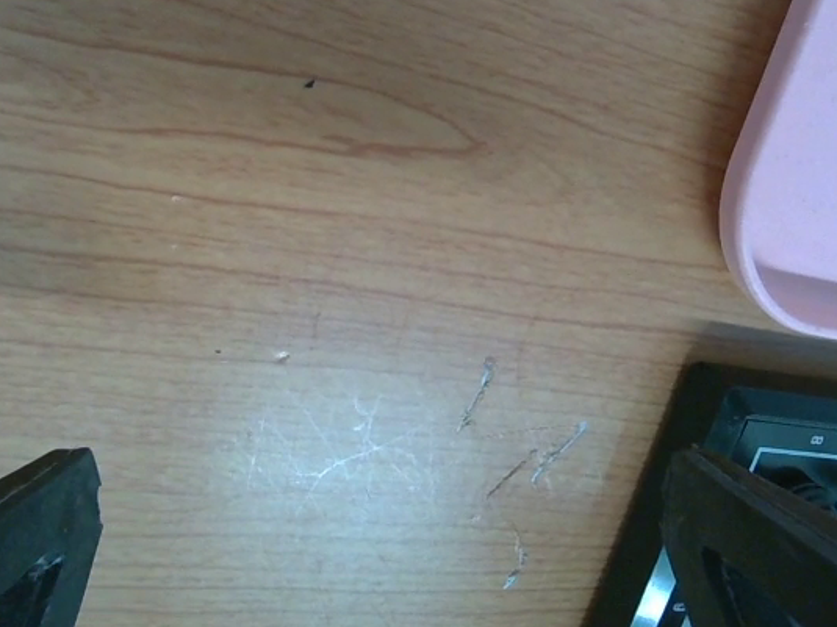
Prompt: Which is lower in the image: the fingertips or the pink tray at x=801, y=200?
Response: the fingertips

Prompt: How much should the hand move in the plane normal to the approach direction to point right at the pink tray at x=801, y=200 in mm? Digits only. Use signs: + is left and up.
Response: (-100, +25)

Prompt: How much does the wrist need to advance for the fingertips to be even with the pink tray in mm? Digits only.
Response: 67

